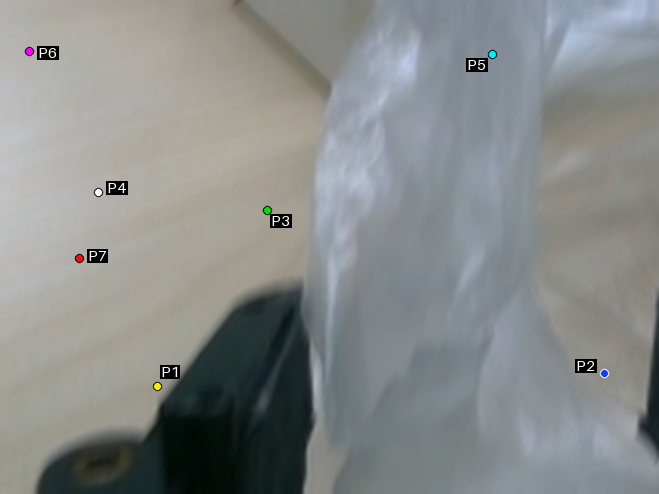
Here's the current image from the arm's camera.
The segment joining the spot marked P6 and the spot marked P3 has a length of 0.139 meters.
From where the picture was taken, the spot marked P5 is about 0.097 meters away.
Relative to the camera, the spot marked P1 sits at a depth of 0.200 meters.
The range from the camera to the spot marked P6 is 0.316 meters.
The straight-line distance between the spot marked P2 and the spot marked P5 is 0.150 meters.
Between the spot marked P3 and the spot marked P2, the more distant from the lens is the spot marked P3.
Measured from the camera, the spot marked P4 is 0.257 meters away.
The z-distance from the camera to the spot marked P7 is 0.233 meters.
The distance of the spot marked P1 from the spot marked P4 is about 0.088 meters.
